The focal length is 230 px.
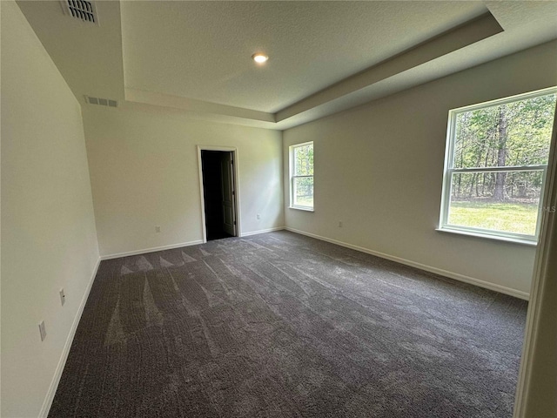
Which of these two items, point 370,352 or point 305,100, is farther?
point 305,100

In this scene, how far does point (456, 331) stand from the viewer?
6.56 feet

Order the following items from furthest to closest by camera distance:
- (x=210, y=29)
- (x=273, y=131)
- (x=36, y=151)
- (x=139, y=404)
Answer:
(x=273, y=131) → (x=210, y=29) → (x=36, y=151) → (x=139, y=404)

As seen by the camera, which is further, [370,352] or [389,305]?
[389,305]

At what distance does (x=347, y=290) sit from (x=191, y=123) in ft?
13.3

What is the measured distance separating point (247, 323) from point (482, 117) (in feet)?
11.2

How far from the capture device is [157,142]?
424cm

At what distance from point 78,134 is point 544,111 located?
549 cm

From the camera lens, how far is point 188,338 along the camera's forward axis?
1.97 m

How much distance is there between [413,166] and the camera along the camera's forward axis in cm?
328

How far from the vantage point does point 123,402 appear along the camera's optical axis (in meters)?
1.41

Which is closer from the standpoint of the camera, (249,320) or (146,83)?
(249,320)

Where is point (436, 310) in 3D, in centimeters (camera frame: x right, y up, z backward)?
(157, -101, -231)

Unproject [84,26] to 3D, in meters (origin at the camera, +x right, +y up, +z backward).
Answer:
(-1.52, 1.43, -1.82)

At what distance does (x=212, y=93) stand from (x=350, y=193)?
291 centimetres

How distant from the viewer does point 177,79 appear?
3223 mm

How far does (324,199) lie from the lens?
15.9ft

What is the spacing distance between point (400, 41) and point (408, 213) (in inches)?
85.5

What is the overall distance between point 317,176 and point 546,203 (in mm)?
4236

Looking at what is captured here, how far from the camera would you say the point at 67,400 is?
1.44 m

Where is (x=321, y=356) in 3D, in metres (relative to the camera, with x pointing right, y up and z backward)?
(0.32, -1.11, -1.74)

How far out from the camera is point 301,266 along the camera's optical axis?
3.52m

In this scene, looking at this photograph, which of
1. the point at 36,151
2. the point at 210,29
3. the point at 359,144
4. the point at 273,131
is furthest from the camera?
the point at 273,131
